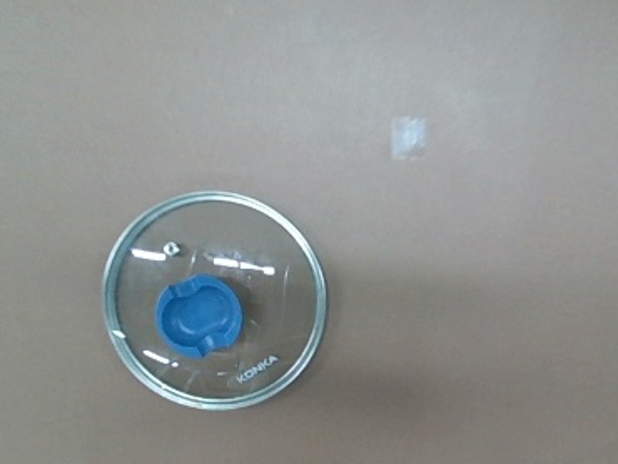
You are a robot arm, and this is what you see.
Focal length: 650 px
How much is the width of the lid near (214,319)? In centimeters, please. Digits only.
17

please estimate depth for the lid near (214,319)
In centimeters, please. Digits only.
46

